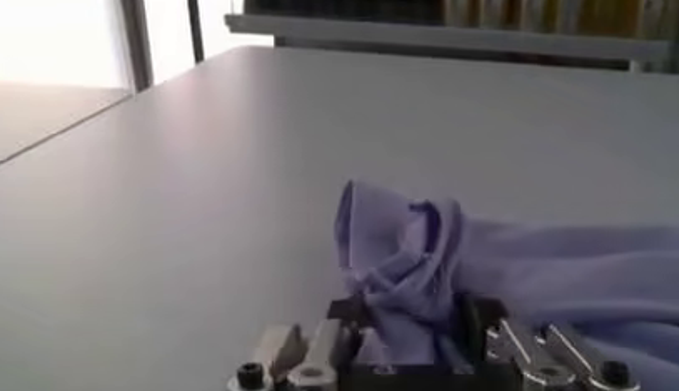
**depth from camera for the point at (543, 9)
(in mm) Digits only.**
1022

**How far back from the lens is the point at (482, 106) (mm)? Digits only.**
412

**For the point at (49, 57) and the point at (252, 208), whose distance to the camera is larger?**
point at (49, 57)

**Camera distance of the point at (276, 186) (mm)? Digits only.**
319

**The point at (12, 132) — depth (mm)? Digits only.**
391

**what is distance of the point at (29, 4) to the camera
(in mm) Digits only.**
2097

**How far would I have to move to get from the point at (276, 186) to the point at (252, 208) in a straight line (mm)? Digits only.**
24

